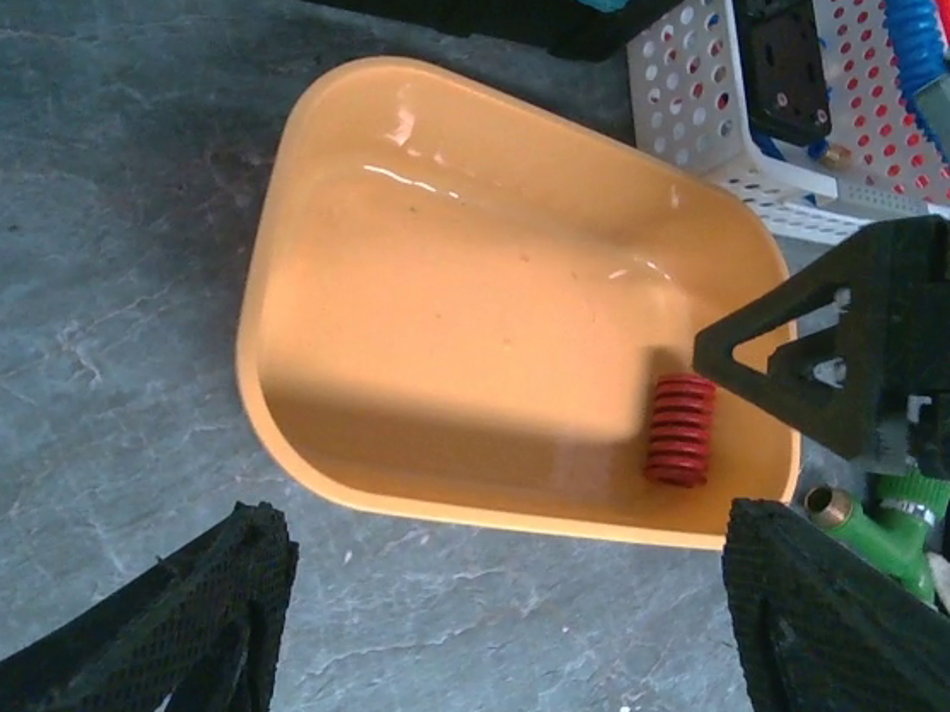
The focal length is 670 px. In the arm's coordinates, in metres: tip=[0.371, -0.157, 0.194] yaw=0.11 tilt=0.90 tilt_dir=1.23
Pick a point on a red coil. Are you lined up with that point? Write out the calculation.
Red coil: pixel (679, 453)
Spot straight below the gripper: (287, 567)
Offset right in the image ≈ 0.177 m
Offset up in the image ≈ 0.052 m
Image right, in the arm's axes = (cos(yaw), sin(yaw)) = (cos(0.11), sin(0.11)) = (0.994, 0.110)
Image up, in the arm's axes = (-sin(yaw), cos(yaw)) = (-0.110, 0.994)
Move = offset right * image right + offset up * image up = 0.177 * (0.994, 0.110) + 0.052 * (-0.110, 0.994) = (0.170, 0.071) m
Target = tip + move = (0.371, -0.157) + (0.170, 0.071) = (0.541, -0.086) m
Length of the move = sqrt(0.170^2 + 0.071^2) = 0.184 m
Lined up (within 0.02 m)? 0.184 >= 0.02, so no
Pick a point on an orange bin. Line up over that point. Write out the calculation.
Orange bin: pixel (480, 275)
Spot straight below the gripper: (287, 567)
Offset right in the image ≈ 0.075 m
Offset up in the image ≈ 0.132 m
Image right, in the arm's axes = (cos(yaw), sin(yaw)) = (cos(0.11), sin(0.11)) = (0.994, 0.110)
Image up, in the arm's axes = (-sin(yaw), cos(yaw)) = (-0.110, 0.994)
Move = offset right * image right + offset up * image up = 0.075 * (0.994, 0.110) + 0.132 * (-0.110, 0.994) = (0.060, 0.139) m
Target = tip + move = (0.371, -0.157) + (0.060, 0.139) = (0.431, -0.018) m
Length of the move = sqrt(0.060^2 + 0.139^2) = 0.151 m
Lined up to begin with (within 0.02 m)? 0.151 >= 0.02, so no
